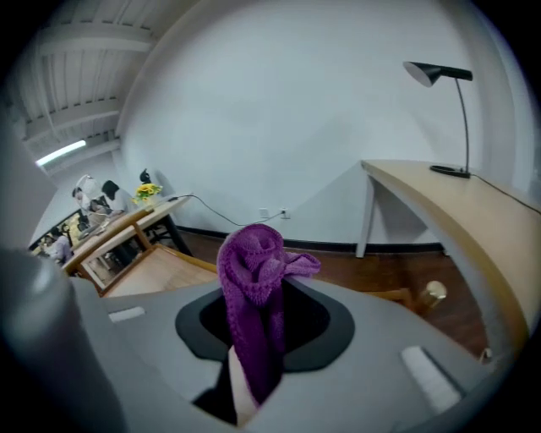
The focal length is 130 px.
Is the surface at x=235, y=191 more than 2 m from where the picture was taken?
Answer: no
